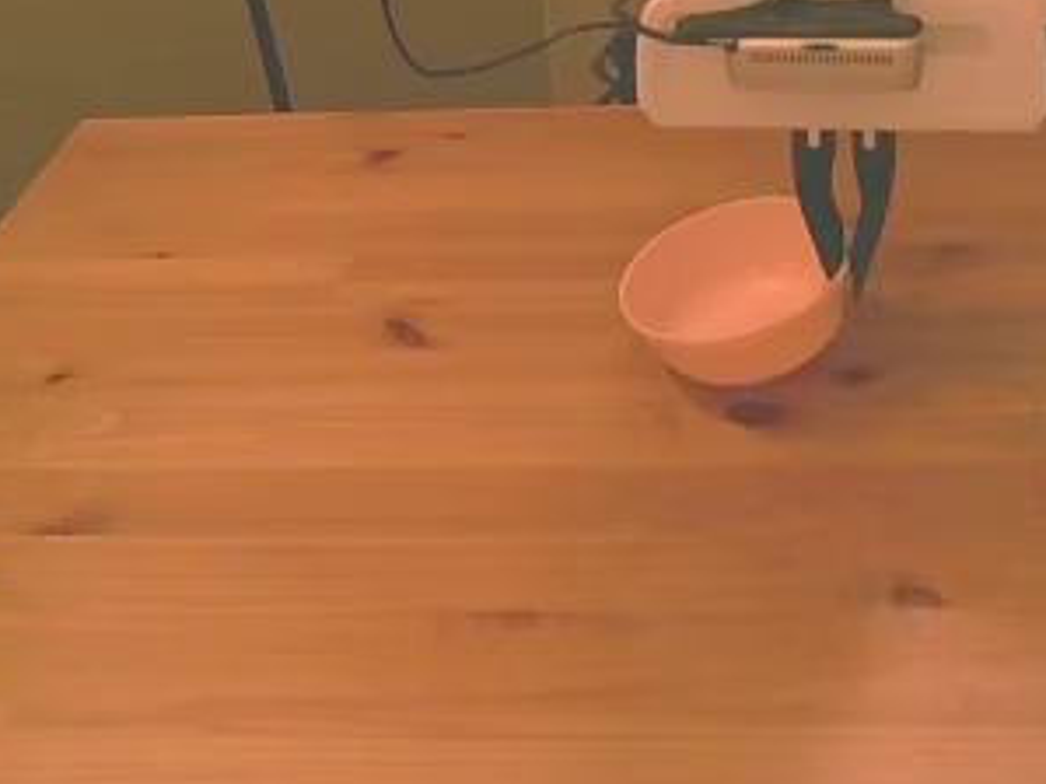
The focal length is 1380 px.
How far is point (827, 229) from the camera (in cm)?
70.1
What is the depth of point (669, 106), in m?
0.683
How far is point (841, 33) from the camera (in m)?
0.650
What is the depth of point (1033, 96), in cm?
63.9
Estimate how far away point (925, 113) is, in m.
0.656
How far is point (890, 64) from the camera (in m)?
0.648
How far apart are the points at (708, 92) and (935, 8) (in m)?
0.117
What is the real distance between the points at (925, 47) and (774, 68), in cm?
7.2
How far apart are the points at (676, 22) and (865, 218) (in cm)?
13.7
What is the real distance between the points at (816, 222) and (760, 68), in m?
0.088
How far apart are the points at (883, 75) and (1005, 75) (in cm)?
5.6
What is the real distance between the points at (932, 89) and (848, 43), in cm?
4.5
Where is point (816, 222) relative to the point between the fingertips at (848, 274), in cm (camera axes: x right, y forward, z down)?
-1.8, -2.2, -2.8
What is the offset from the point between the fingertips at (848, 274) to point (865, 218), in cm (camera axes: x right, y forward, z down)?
0.5, -2.9, -3.0
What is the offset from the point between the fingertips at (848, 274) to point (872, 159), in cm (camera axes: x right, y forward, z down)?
0.7, -4.4, -5.9
